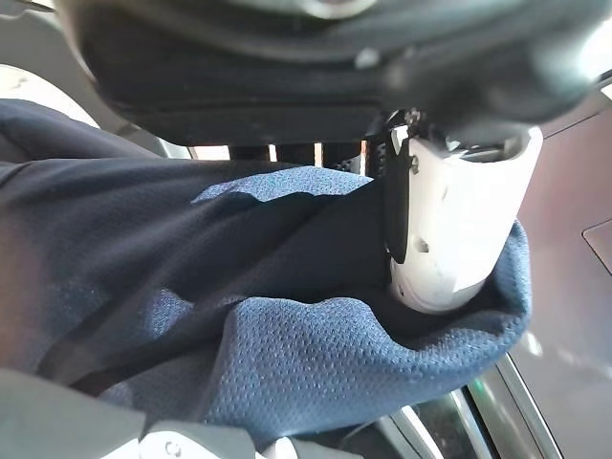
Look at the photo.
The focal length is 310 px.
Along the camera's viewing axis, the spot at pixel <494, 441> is 22 centimeters out.
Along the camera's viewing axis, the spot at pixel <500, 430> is 22 centimeters out.
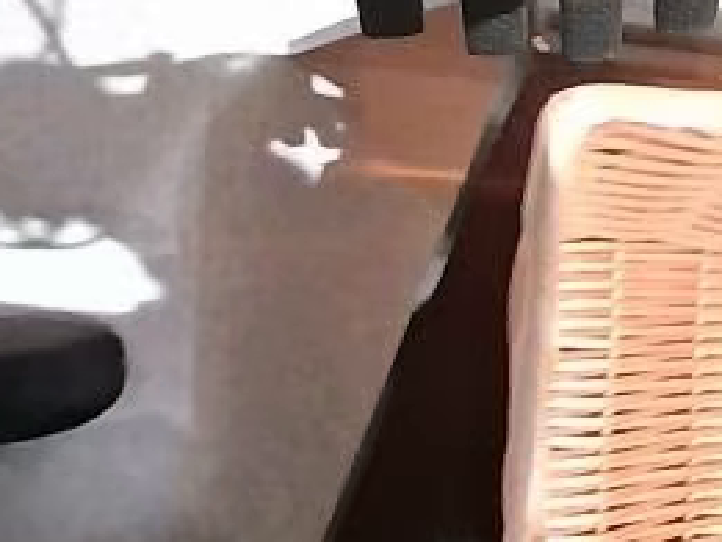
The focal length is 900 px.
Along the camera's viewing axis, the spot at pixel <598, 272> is 27 centimeters out.
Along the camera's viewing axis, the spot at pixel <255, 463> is 61 centimeters out.
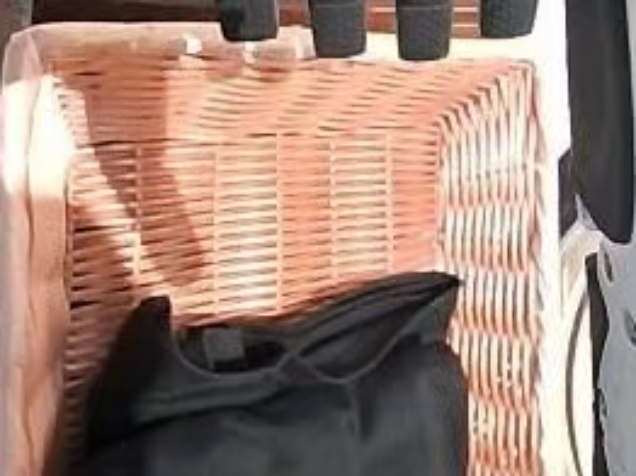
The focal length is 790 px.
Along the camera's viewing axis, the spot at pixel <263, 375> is 33 centimeters out.
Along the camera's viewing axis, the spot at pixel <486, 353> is 40 centimeters out.
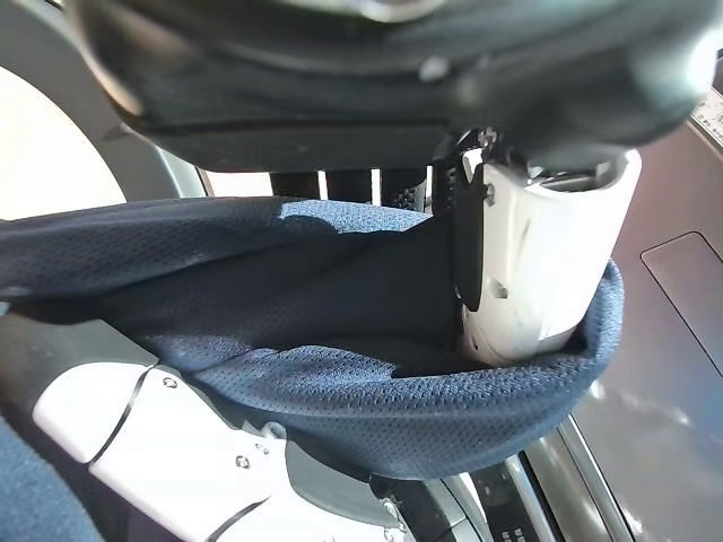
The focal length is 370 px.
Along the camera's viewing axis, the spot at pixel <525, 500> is 23 centimeters out.
